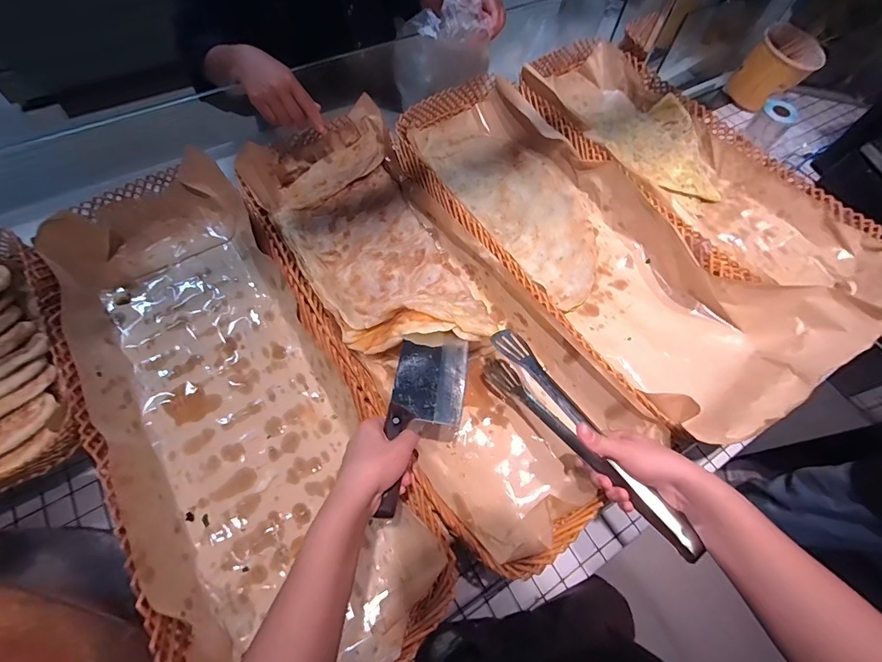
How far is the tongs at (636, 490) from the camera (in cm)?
50.6
